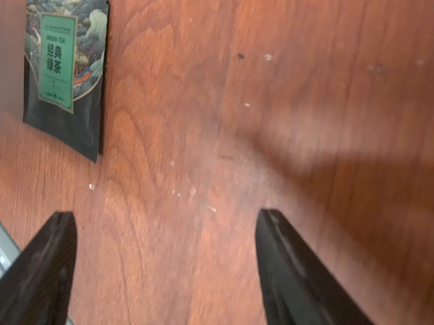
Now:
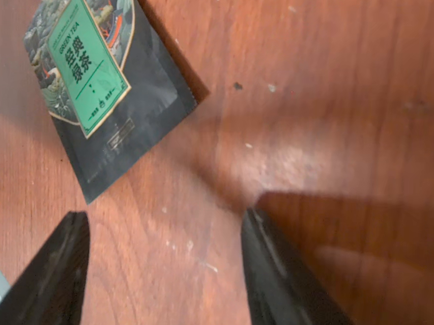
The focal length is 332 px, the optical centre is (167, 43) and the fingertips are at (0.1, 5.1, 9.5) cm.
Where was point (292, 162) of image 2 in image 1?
[282, 117]
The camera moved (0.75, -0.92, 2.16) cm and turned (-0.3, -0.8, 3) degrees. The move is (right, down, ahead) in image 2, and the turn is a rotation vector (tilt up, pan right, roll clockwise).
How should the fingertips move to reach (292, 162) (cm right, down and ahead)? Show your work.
Match in image 1: (282, 117)
Lens distortion: small
Corrected for the turn = (282, 117) rotated by (0.3, 0.8, -3) degrees = (291, 109)
Parallax in y = 109 - 162 = -53 px
Pixels from centre = 109 - 43 = 66 px
Depth = (focal length * move down - pixels from centre * move ahead) / parallax = (332 * (-0.92) - 66 * 2.16) / (-53) = (-305.44 - 142.56) / (-53) = -448 / (-53) = 8.5 cm
Right of the camera ≈ 3.2 cm
Down from the camera ≈ 2.8 cm
From the fingertips = (right, down, depth) - fingertips = (3.2, 2.8, 8.5) - (0.1, 5.1, 9.5) = (3.1, -2.3, -1.0) cm
Is that point where the fingertips would close? no
